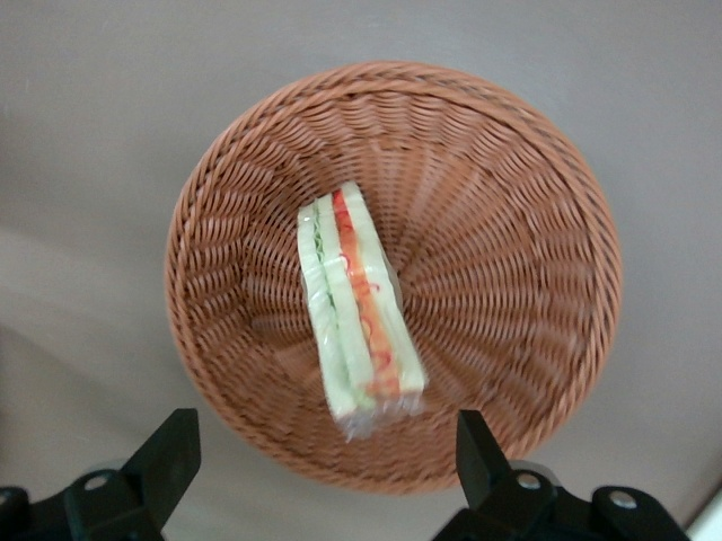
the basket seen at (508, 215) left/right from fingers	Right by 0.11m
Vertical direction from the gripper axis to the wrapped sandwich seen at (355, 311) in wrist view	Up
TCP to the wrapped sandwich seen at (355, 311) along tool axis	0.08m
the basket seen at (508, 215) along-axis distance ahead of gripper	0.15m
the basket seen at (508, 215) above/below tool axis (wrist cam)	Up by 0.07m
